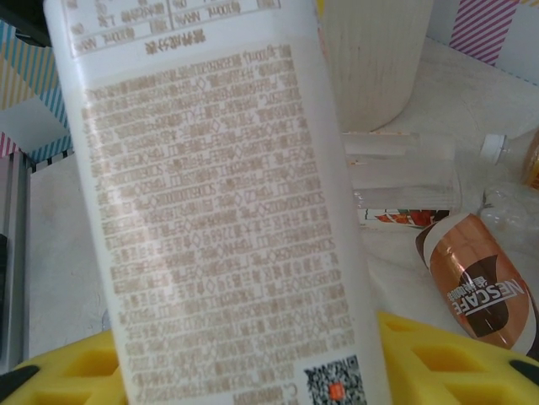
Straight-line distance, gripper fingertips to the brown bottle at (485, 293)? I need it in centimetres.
22.3
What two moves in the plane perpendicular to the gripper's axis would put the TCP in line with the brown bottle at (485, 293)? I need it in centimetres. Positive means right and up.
[16.1, -9.4]
